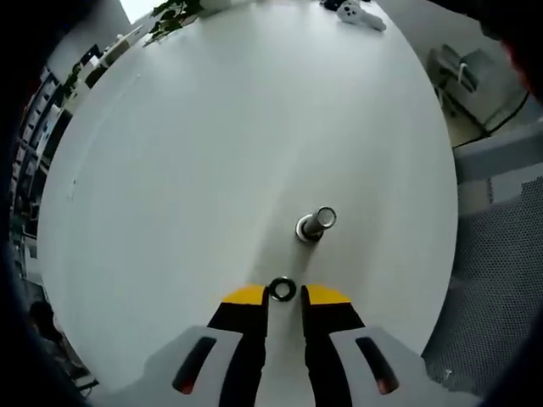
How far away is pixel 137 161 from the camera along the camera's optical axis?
15.5 centimetres

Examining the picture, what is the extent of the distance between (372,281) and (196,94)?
275 mm

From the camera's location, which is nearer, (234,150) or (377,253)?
(377,253)

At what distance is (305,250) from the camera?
131mm

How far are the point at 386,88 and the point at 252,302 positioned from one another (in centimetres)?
27.2

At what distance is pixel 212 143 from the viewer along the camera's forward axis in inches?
6.07

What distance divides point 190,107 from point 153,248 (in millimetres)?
161

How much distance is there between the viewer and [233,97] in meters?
0.168

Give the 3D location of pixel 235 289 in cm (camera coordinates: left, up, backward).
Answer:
(3.6, -6.3, -12.5)

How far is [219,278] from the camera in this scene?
5.01 inches

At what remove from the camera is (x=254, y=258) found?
131 millimetres

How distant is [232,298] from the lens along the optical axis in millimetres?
88

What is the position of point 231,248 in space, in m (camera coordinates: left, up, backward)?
(0.039, -0.032, -0.132)

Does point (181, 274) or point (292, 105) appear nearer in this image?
point (181, 274)

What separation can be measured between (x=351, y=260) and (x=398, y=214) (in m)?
0.059

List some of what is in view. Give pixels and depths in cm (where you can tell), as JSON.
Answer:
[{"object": "stud", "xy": [316, 225]}, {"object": "white table", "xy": [195, 152], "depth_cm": 15.3}, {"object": "washer", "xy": [282, 290], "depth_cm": 12.5}]

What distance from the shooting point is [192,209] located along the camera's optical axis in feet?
0.460

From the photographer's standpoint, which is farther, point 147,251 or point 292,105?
point 292,105
